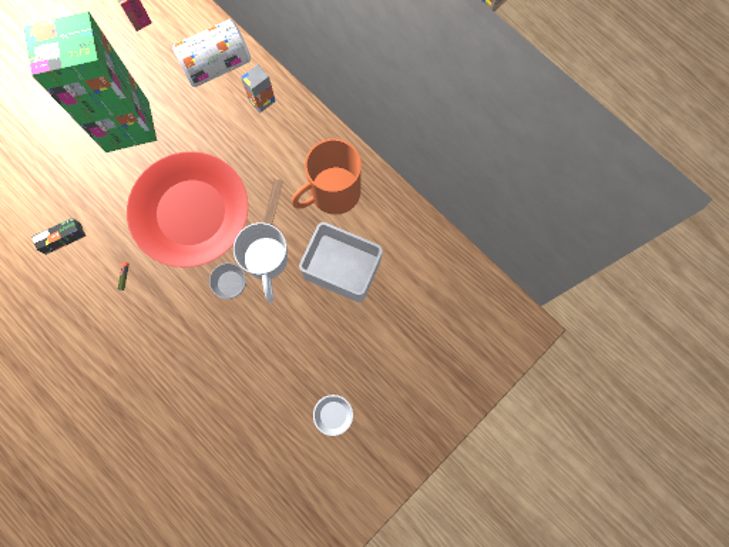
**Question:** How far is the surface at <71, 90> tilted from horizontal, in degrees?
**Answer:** about 90 degrees

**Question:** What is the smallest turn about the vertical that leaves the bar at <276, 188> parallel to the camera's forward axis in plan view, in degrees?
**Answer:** about 10 degrees

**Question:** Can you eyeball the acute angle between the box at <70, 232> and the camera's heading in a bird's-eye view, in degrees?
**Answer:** about 61 degrees

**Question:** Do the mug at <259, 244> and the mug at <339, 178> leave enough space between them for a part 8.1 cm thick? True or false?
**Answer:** false

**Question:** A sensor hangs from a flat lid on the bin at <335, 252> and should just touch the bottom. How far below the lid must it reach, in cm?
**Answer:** about 6.1 cm

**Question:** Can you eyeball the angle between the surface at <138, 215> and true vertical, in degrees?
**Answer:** about 60 degrees

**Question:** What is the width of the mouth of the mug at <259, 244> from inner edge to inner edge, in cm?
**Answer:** about 7.7 cm

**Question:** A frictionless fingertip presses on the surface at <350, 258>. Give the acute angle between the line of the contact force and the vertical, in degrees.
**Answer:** about 0 degrees

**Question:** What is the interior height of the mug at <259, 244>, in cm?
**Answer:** about 6.4 cm

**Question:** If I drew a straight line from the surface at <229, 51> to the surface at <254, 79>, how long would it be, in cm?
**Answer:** about 7.8 cm

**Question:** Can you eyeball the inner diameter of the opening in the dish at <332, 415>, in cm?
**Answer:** about 5.5 cm

